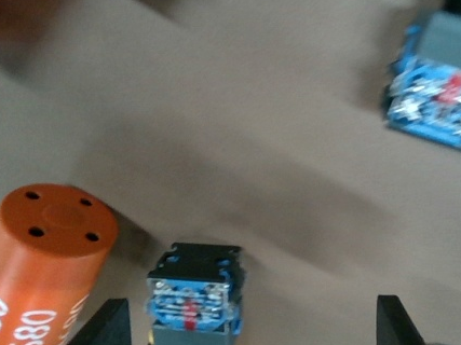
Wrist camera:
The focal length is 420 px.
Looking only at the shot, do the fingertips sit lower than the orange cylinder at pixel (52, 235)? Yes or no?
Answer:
Yes.
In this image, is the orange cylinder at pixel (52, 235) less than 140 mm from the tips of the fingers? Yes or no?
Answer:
Yes.
